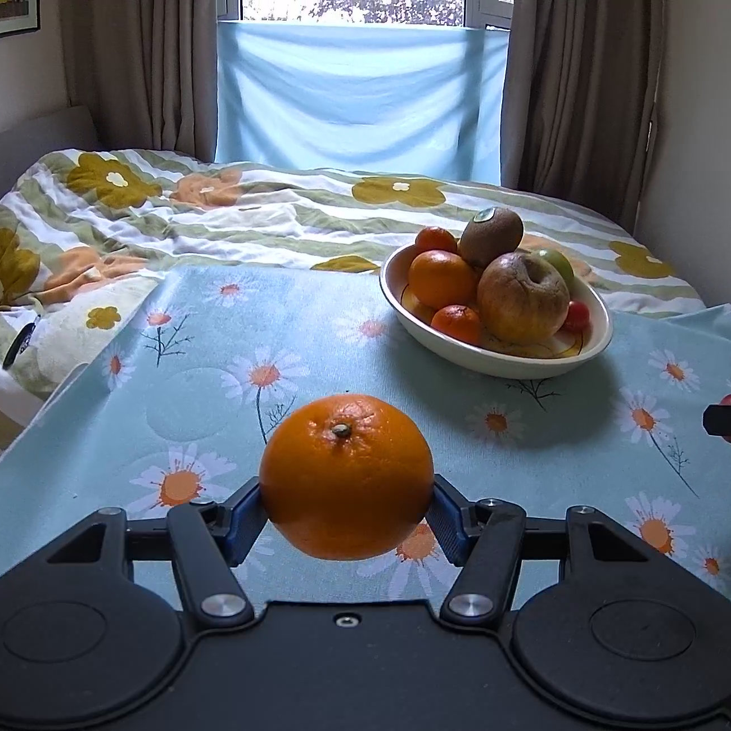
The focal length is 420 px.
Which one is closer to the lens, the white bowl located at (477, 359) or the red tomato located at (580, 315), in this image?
the white bowl

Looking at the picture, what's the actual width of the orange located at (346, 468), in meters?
roughly 0.052 meters

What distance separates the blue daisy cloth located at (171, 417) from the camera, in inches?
roughly 10.2 inches

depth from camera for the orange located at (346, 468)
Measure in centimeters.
roughly 11.3 centimeters

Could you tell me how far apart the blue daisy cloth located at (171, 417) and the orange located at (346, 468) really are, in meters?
roughly 0.187 meters

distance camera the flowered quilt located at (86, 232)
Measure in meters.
roughly 0.871 meters

